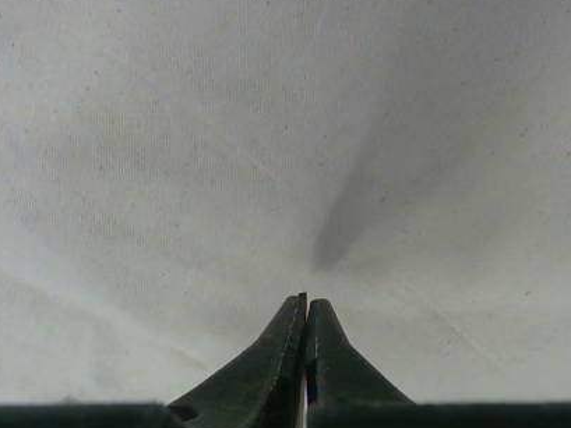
What's the camera depth reading for point x=104, y=4?
a: 0.020 meters
b: 0.128 meters
c: 0.037 meters
d: 0.069 meters

b: 0.128 meters

Distance of point x=104, y=4 relative to point x=412, y=151?
a: 0.079 meters
b: 0.019 meters
c: 0.039 meters

a: 0.079 meters

What distance separates point x=136, y=322 from the camera?
a: 0.461 meters
b: 0.116 meters
c: 0.291 meters
d: 0.184 meters

d: 0.184 meters

Determine whether point x=267, y=303 is positioned farther from the camera than point x=112, y=124.
a: No
b: Yes

b: Yes

Can you tell if point x=87, y=137 is closer to the camera than point x=554, y=36?
a: No
b: Yes

a: No

Tell me the distance from the viewpoint to point x=412, y=151.
a: 0.079 meters
b: 0.134 meters

b: 0.134 meters

